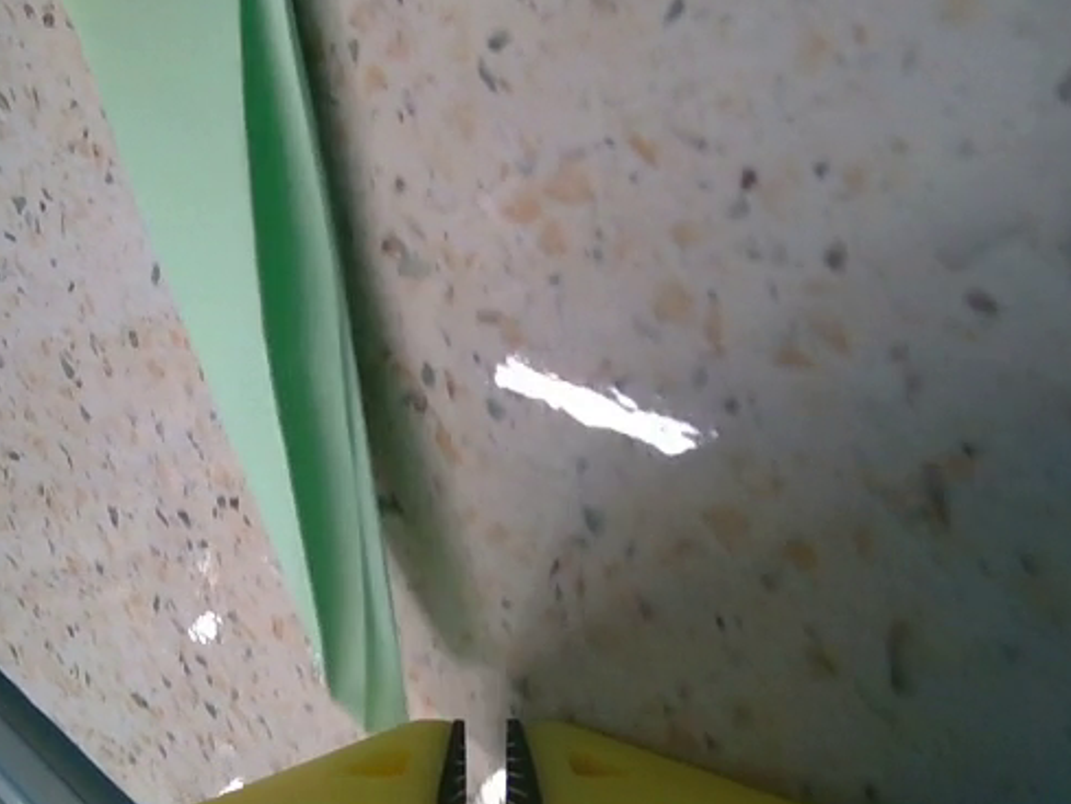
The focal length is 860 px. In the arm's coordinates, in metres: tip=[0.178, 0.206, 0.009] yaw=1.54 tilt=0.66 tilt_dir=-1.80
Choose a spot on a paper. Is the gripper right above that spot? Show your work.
Paper: at (176, 1)
Spot straight below the gripper: (520, 730)
Offset right in the image ≈ -0.043 m
Offset up in the image ≈ 0.079 m
Image right, in the arm's axes = (cos(yaw), sin(yaw)) = (cos(1.54), sin(1.54)) = (0.031, 1.000)
Image up, in the arm's axes = (-sin(yaw), cos(yaw)) = (-1.000, 0.031)
Move = offset right * image right + offset up * image up = -0.043 * (0.031, 1.000) + 0.079 * (-1.000, 0.031) = (-0.080, -0.041) m
Goal = tip + move = (0.178, 0.206) + (-0.080, -0.041) = (0.098, 0.165) m
Length of the move = sqrt((-0.080)^2 + (-0.041)^2) = 0.090 m
Lined up (within 0.02 m)? 0.090 >= 0.02, so no
